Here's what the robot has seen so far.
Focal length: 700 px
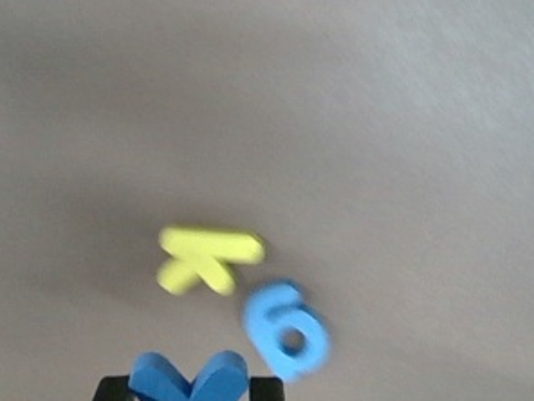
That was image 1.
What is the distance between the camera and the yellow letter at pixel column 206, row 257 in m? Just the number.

0.240

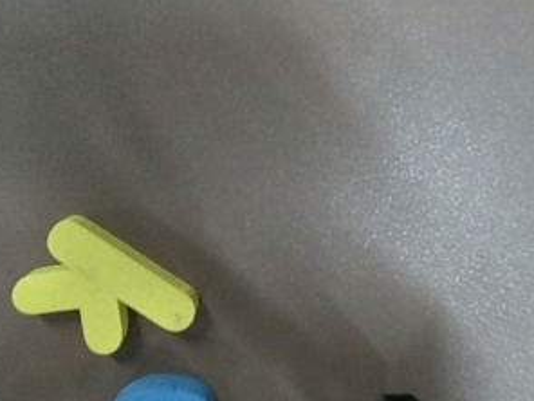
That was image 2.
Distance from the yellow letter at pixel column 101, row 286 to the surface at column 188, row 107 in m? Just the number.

0.040

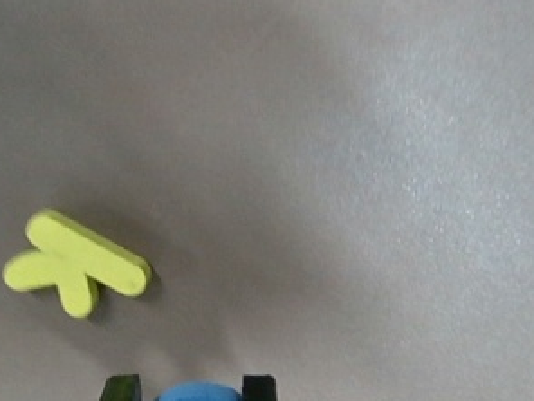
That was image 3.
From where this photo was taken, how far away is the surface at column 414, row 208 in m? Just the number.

0.182

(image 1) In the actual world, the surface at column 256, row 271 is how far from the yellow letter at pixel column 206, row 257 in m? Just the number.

0.020

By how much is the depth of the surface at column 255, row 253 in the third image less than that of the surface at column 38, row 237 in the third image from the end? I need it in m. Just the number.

0.064

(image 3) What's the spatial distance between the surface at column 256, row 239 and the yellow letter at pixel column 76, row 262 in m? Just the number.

0.047

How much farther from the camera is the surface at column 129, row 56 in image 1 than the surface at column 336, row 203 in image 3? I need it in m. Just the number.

0.052

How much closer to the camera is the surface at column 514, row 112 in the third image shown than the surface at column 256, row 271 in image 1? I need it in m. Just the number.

0.072

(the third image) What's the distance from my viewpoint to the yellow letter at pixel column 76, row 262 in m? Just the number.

0.176

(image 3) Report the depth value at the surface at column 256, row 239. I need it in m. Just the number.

0.184

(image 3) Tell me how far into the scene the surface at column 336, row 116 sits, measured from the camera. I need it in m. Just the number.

0.177

